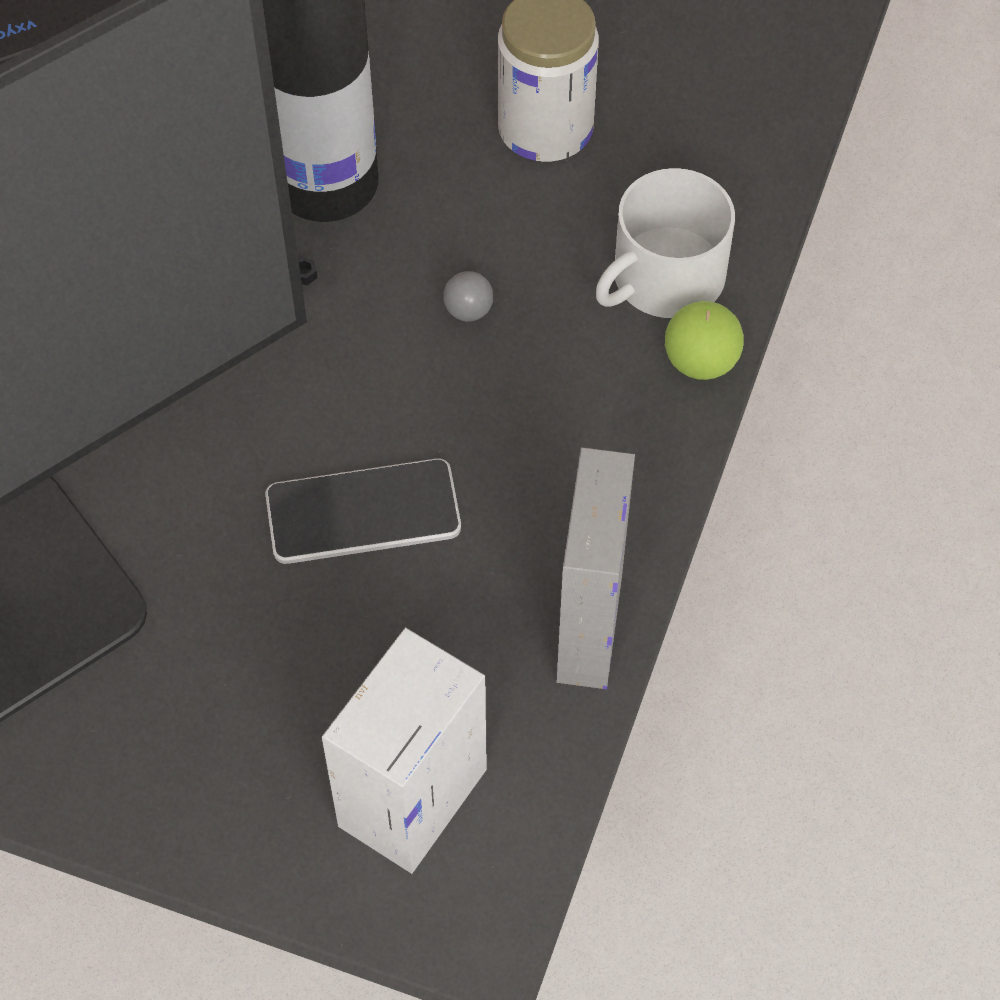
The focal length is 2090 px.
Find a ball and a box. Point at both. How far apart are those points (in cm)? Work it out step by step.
Ball: at (468, 296), depth: about 164.7 cm
Box: at (407, 749), depth: about 132.2 cm
Difference across the image: about 32.0 cm
Depth difference = 164.7 - 132.2 = 32.5 cm
Distance = sqrt(difference across the image^2 + depth difference^2) = sqrt(32.0^2 + 32.5^2) = 45.6 cm
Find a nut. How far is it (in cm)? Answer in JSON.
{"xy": [310, 266], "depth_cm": 169.9}
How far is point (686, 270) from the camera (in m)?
1.626
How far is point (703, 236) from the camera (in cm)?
171.4
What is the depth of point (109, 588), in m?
1.547
